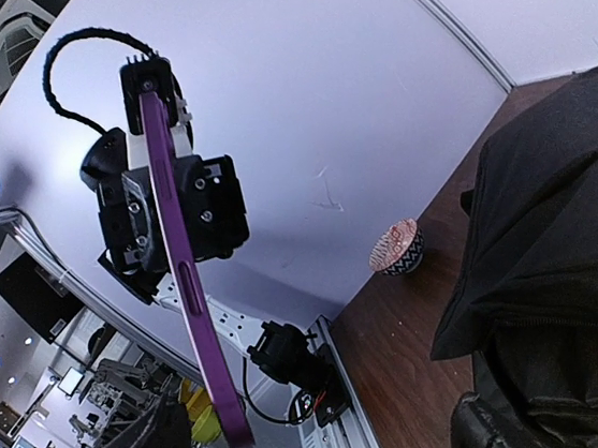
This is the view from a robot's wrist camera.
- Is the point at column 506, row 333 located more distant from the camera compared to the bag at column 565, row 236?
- Yep.
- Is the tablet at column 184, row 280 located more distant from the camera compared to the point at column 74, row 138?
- Nope.
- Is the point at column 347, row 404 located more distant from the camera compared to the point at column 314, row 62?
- Nope.
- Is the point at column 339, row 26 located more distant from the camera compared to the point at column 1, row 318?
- Nope.
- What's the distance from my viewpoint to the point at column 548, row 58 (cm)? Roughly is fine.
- Maybe 58 cm.
